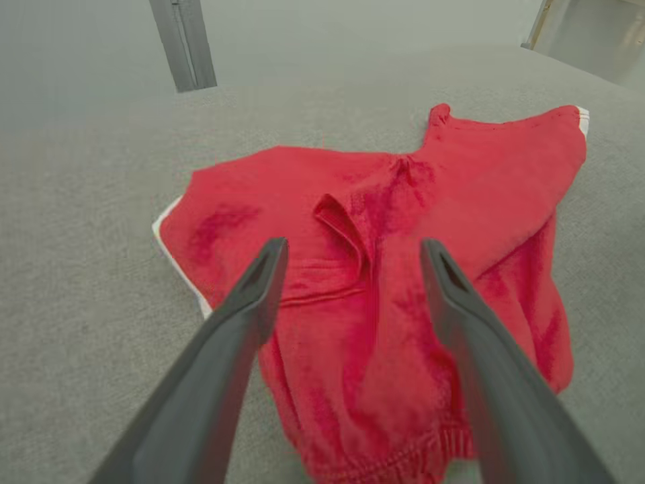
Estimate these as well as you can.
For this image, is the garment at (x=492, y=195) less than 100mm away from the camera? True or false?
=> False.
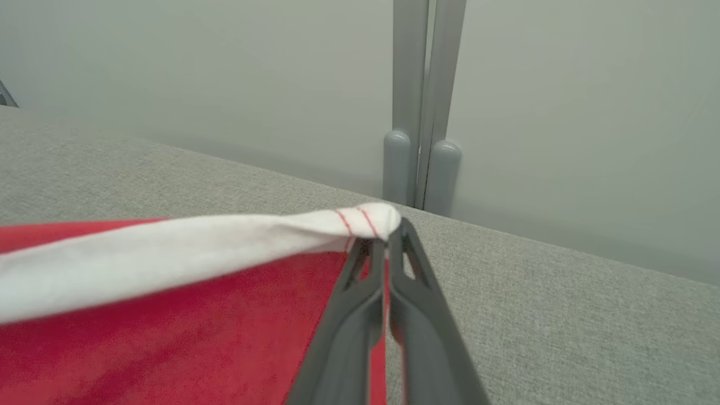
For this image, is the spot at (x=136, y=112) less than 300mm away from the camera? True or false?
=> False.
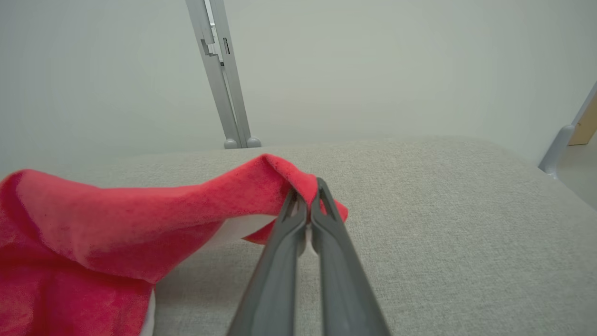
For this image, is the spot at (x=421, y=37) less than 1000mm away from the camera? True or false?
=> True.
